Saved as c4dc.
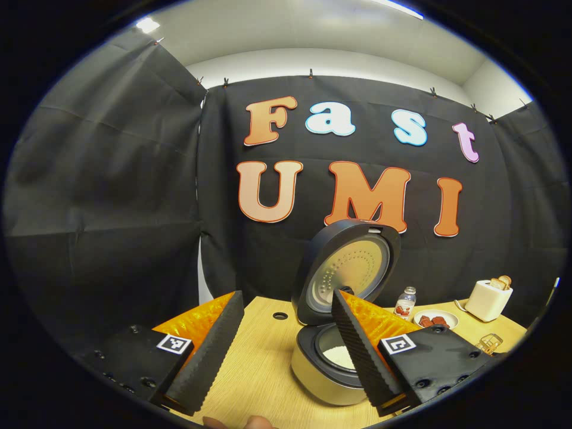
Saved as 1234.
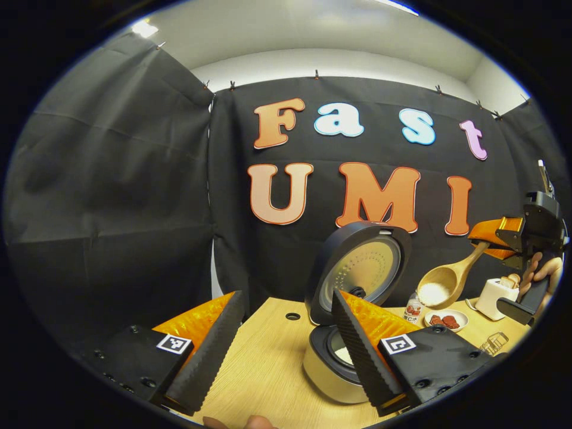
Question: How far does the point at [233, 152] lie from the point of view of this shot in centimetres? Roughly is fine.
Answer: 92 cm.

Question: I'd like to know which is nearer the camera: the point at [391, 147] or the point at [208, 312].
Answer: The point at [208, 312].

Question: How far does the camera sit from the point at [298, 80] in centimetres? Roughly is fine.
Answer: 80 cm.

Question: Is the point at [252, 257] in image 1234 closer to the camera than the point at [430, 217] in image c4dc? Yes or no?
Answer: No.

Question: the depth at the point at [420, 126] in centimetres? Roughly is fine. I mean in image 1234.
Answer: 63 cm.

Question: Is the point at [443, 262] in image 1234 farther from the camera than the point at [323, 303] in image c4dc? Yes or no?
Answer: Yes.

